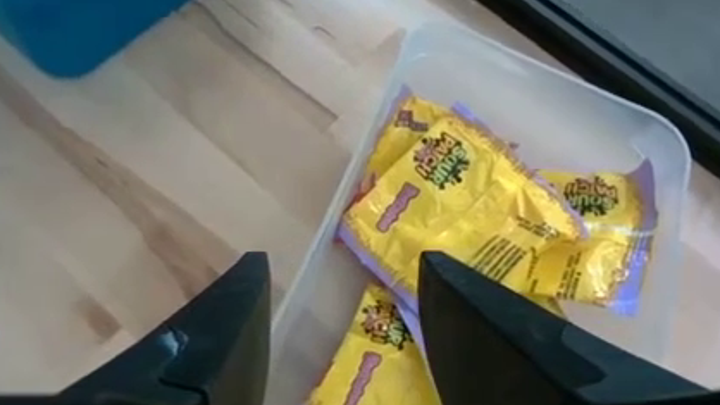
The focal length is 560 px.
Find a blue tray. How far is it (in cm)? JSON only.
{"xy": [69, 9], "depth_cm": 23.5}
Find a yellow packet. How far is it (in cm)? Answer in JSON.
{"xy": [459, 204], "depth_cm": 24.2}
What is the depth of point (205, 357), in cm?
6.6
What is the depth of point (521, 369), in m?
0.072
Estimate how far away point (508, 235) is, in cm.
22.8
